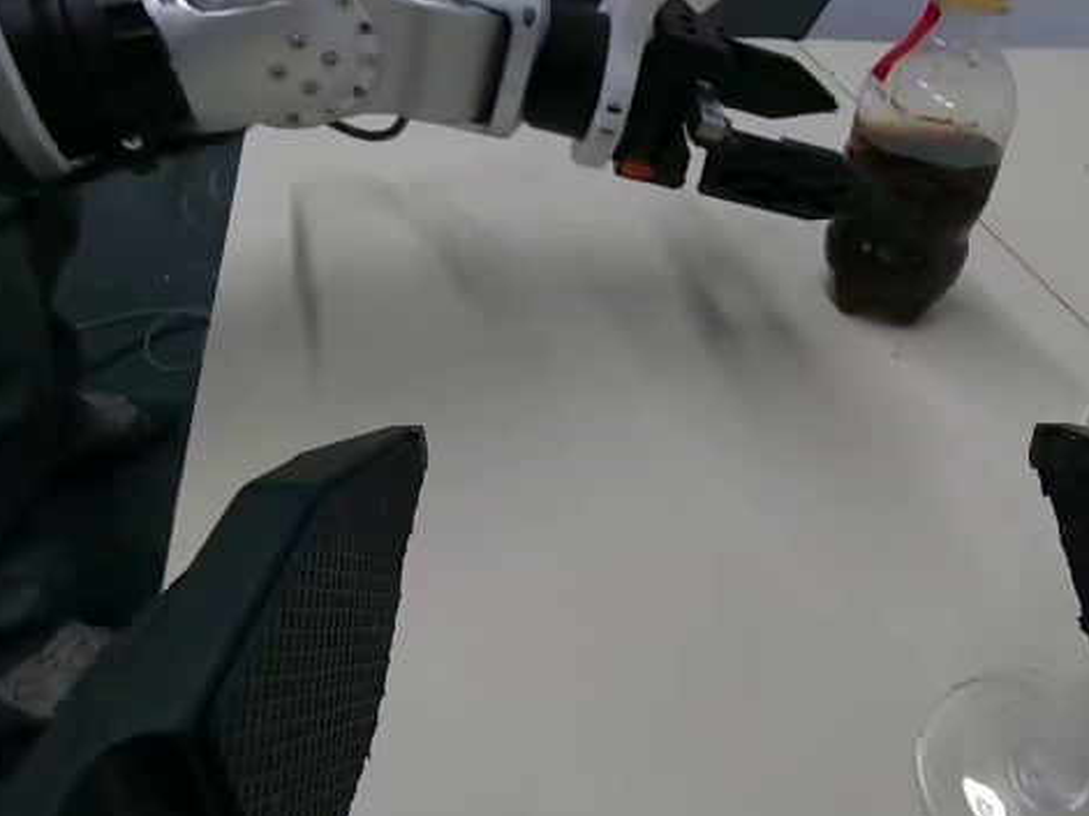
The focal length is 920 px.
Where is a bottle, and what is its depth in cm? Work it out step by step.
Position in the image: (935, 114)
Edge pixels: (858, 113), (999, 156)
Size in pixels = sqrt((999 - 858)**2 + (156 - 113)**2) = 147 px
Actual size ~ 5.9 cm
Distance = focal length * actual size / size in pixels = 920 * 5.9 / 147 = 36.9 cm
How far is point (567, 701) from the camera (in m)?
0.253
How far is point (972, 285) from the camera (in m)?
0.446
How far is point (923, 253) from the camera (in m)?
0.385
